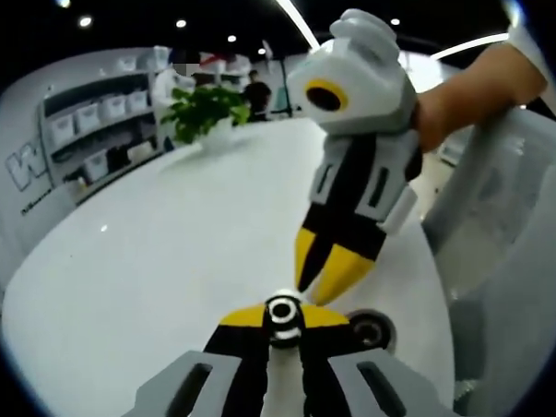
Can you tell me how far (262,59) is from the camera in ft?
12.63

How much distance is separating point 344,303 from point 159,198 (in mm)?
421

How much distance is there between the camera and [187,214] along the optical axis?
11.80 inches

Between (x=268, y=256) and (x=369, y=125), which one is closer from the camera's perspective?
(x=369, y=125)

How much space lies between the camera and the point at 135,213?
34.6cm

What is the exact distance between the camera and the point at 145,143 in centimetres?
192.2

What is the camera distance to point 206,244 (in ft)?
0.74

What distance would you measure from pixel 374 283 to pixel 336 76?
158 millimetres

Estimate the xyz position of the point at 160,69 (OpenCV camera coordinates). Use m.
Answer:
(-1.448, -1.741, 1.650)

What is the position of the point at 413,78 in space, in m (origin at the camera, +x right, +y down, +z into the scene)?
(3.246, -3.168, 3.092)

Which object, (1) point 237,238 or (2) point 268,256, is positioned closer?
(2) point 268,256

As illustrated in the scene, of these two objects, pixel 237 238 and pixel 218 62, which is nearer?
pixel 237 238

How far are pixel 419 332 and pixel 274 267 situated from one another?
144 mm

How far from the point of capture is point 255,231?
0.24 metres

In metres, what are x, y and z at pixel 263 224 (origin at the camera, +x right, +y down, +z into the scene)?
(-0.019, 0.020, 0.246)

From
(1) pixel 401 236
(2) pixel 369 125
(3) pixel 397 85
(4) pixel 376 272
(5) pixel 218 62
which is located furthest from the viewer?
(5) pixel 218 62

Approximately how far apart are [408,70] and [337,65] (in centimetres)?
540.1

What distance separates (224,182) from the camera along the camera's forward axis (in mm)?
403

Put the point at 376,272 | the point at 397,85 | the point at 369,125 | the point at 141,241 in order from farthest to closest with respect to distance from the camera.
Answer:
the point at 141,241, the point at 376,272, the point at 369,125, the point at 397,85

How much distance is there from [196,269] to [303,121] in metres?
1.37

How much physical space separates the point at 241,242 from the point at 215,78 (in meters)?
3.47

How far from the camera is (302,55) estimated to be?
383.5cm

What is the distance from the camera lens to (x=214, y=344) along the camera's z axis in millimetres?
64
